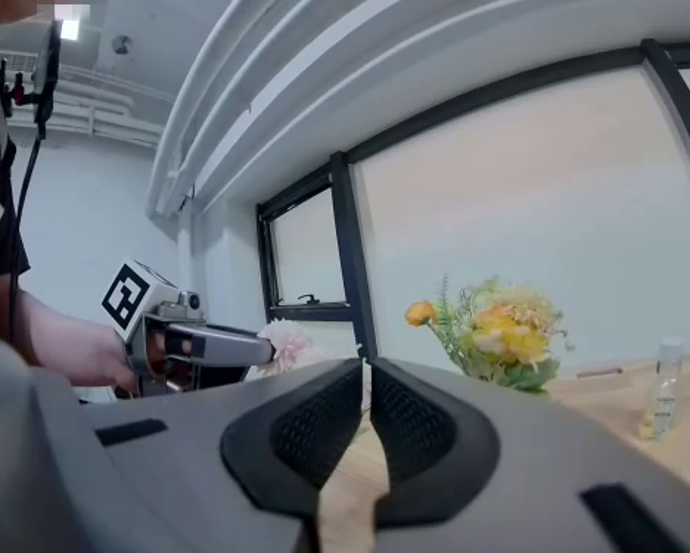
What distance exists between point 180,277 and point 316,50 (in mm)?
2144

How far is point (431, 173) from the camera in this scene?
917mm

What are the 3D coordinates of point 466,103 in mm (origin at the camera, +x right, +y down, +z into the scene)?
(521, -741, 711)

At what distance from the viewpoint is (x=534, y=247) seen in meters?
0.68

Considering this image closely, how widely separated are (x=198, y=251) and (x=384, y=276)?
1949 mm

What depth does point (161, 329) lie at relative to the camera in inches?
7.38

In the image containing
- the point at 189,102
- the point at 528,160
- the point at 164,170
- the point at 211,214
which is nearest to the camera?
the point at 528,160

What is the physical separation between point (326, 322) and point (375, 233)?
2.078 ft

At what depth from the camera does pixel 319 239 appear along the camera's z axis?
4.575ft

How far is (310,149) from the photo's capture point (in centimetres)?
112.0

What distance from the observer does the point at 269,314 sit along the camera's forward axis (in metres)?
1.77

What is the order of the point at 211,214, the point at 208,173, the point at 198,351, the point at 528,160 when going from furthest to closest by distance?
the point at 211,214 → the point at 208,173 → the point at 528,160 → the point at 198,351

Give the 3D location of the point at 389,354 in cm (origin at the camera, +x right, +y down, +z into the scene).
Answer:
(23.5, 42.1, 115.5)

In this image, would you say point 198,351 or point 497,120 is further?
point 497,120

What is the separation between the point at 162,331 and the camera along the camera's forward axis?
187 millimetres

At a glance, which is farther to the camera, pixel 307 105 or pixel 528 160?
pixel 307 105

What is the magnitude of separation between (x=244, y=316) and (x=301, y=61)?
168.1cm

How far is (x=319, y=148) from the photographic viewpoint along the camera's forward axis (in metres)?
1.12

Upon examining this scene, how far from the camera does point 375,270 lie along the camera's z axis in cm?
117.3

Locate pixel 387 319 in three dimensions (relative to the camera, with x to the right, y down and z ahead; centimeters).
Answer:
(21.8, 22.6, 115.0)

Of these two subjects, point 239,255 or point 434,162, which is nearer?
point 434,162

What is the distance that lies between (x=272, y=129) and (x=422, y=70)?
0.94m

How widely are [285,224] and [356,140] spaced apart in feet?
2.71
